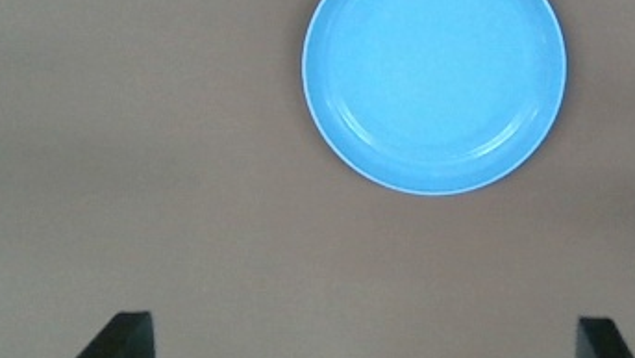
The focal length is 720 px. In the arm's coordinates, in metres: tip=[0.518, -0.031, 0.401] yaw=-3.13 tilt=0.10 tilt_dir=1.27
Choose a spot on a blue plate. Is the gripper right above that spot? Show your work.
Blue plate: at (434, 47)
Where the gripper would land: (416, 39)
Gap right in the picture ≈ 0.014 m
Gap up in the picture ≈ -0.006 m
Picture right, in the arm's axes = (cos(yaw), sin(yaw)) = (cos(-3.13), sin(-3.13)) = (-1.000, -0.012)
Picture up, in the arm's axes = (-sin(yaw), cos(yaw)) = (0.012, -1.000)
Move = gap right * picture right + gap up * picture up = 0.014 * (-1.000, -0.012) + (-0.006) * (0.012, -1.000) = (-0.014, 0.006) m
New position = tip + move = (0.518, -0.031) + (-0.014, 0.006) = (0.504, -0.025) m
Length of the move = sqrt((-0.014)^2 + 0.006^2) = 0.015 m
Lined up (within 0.02 m)? 0.015 < 0.02, so yes
